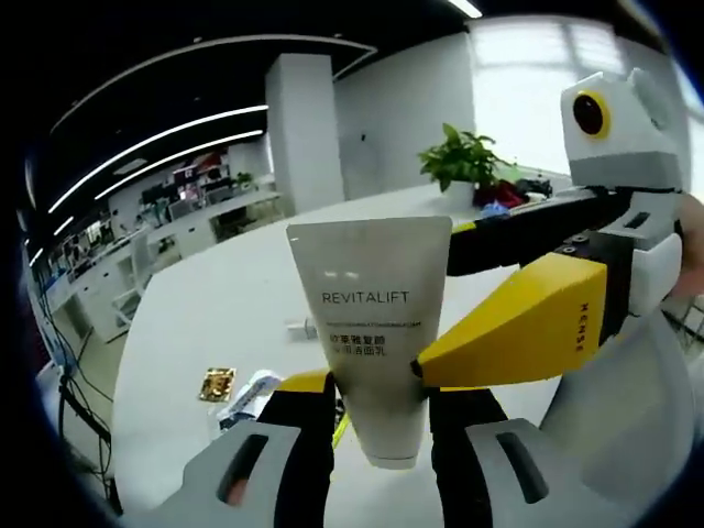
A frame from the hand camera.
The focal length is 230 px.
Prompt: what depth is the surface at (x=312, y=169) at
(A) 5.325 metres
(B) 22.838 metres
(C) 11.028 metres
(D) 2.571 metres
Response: (D)

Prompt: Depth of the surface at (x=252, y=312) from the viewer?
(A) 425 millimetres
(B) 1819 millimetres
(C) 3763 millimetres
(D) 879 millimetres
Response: (A)

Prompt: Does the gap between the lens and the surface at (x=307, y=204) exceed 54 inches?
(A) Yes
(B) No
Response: (A)

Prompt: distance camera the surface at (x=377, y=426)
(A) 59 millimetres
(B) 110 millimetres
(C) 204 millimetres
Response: (B)

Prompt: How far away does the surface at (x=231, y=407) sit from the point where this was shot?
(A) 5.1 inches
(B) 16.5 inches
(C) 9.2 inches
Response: (C)

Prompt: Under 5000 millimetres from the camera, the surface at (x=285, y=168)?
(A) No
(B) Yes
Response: (B)

